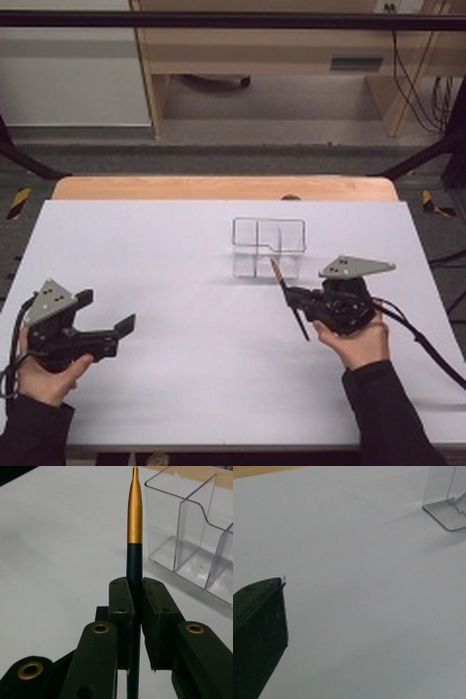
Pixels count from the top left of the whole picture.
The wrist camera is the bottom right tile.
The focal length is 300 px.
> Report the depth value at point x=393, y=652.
22.2 centimeters
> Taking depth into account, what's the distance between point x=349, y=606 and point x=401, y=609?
4.4 centimeters
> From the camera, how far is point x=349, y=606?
25.2 centimeters
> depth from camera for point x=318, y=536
31.5 centimeters
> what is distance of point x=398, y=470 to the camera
42.4 centimeters
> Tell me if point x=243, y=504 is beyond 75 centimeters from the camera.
No
